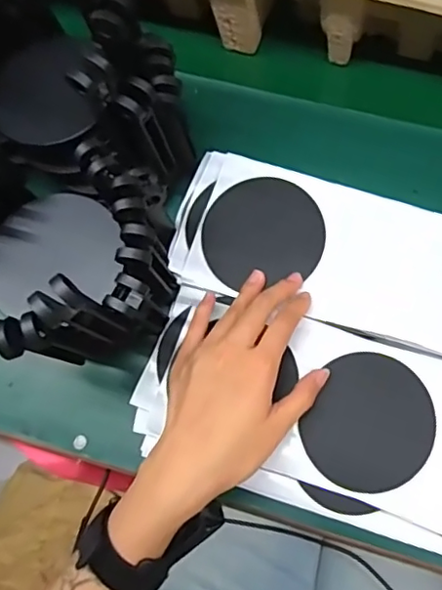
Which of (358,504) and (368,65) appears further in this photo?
(368,65)

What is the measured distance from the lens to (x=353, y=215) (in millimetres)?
439

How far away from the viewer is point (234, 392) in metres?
0.364

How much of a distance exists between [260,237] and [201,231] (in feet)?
0.152

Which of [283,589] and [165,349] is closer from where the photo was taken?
[165,349]

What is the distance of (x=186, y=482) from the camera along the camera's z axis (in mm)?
346

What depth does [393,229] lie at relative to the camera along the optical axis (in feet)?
1.430

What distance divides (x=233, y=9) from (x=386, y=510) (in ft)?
1.389

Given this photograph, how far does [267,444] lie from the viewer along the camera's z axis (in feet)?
1.196

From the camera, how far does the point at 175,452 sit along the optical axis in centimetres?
35.5

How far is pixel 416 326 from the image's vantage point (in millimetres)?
425

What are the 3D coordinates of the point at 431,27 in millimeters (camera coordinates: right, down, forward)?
(190, -241, 484)

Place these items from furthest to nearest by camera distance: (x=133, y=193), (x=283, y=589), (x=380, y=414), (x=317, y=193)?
(x=283, y=589)
(x=317, y=193)
(x=380, y=414)
(x=133, y=193)

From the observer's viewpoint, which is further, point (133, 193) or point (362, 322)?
point (362, 322)

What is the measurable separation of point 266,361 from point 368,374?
0.089 metres

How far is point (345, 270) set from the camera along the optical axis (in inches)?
17.06

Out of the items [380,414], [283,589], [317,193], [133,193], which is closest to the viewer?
[133,193]

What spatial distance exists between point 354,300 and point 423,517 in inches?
6.45

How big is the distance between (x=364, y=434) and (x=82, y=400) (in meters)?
0.223

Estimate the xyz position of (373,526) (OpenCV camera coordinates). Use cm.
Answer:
(11.1, 16.8, 40.9)

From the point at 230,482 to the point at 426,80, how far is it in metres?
0.407

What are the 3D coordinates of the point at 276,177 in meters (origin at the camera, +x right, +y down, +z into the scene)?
(0.046, -0.095, 0.451)

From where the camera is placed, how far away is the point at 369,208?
0.442 m
